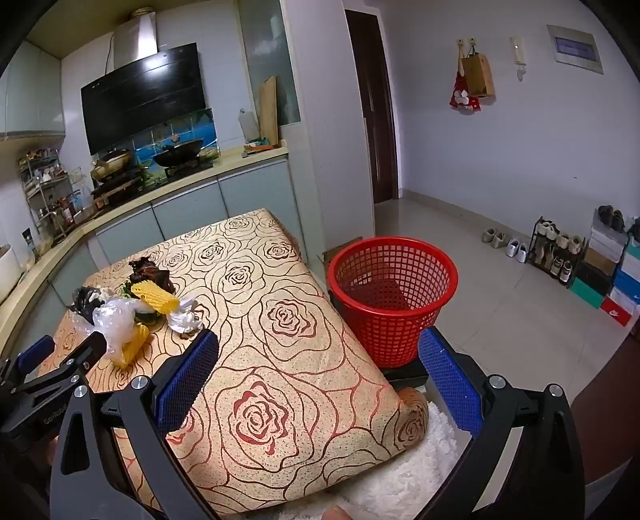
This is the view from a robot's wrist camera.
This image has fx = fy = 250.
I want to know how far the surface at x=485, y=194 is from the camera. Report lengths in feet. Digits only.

5.3

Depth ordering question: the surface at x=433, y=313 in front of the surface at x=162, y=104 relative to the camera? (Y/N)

Y

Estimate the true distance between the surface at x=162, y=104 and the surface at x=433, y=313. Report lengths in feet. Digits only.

5.8

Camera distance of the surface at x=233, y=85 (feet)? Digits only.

4.3

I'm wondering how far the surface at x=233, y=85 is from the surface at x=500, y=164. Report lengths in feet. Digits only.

6.7

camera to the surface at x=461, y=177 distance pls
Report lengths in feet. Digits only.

5.8

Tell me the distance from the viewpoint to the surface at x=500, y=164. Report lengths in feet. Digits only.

4.5

